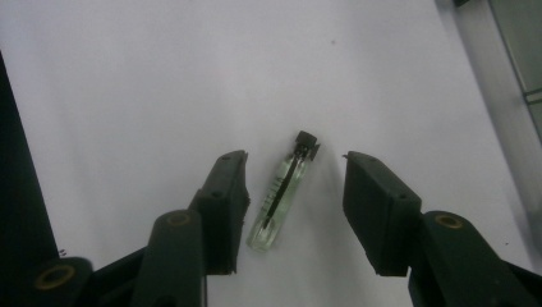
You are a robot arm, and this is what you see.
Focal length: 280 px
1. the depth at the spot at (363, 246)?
The spot at (363, 246) has a depth from the camera of 8.2 centimetres.
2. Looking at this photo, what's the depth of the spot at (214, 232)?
The spot at (214, 232) sits 7.2 centimetres from the camera.
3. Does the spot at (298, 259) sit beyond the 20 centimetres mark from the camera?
Nope
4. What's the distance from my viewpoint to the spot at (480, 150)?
Relative to the camera, the spot at (480, 150) sits at a depth of 11.8 centimetres.
